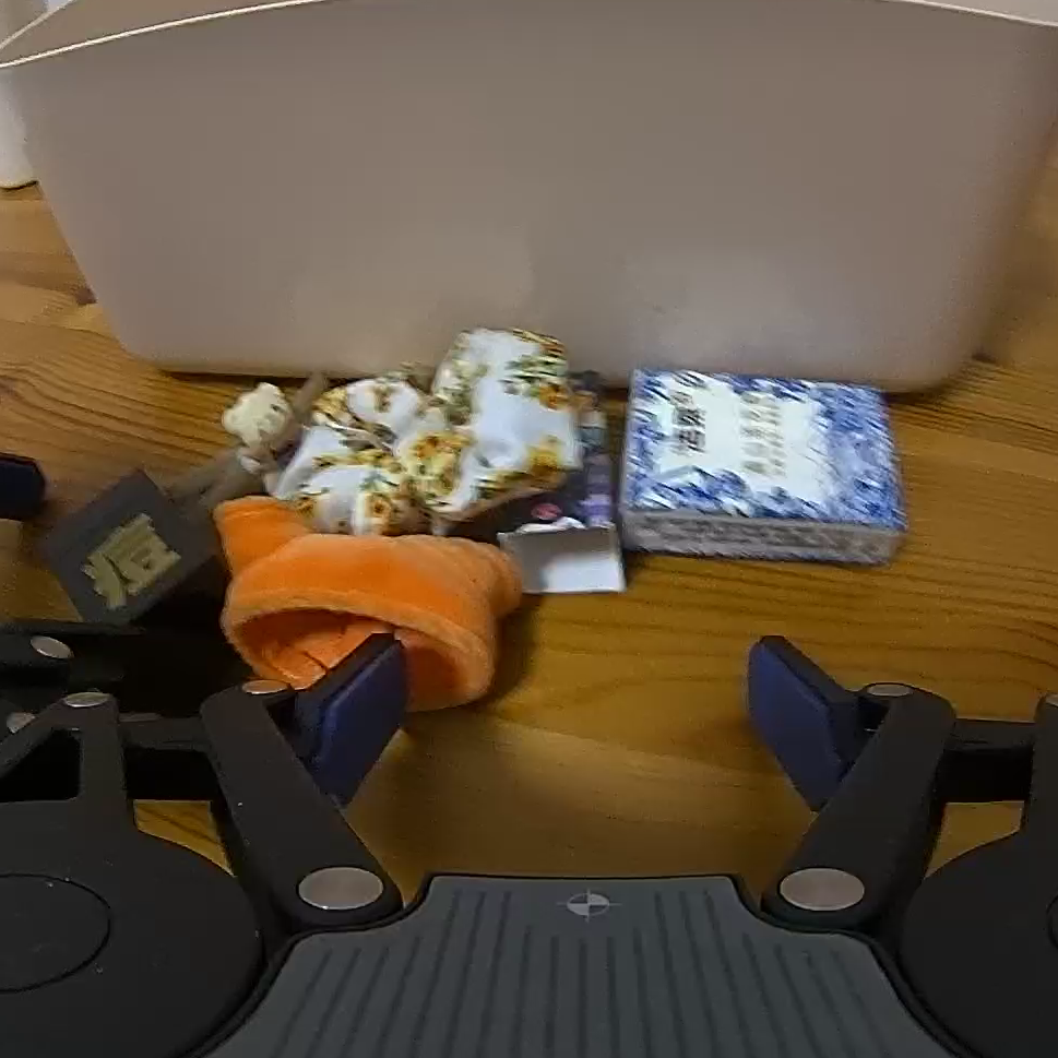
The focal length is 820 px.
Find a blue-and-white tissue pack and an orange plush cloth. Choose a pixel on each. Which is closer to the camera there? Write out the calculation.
Blue-and-white tissue pack: pixel (734, 467), depth: about 17.7 cm
Orange plush cloth: pixel (309, 595), depth: about 14.2 cm
Comparison: 14.2 < 17.7
Answer: orange plush cloth
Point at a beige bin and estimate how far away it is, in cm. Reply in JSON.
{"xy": [655, 122], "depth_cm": 15.2}
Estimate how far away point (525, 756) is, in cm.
15.6
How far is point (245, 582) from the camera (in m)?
0.15
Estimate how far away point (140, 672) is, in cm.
13.5
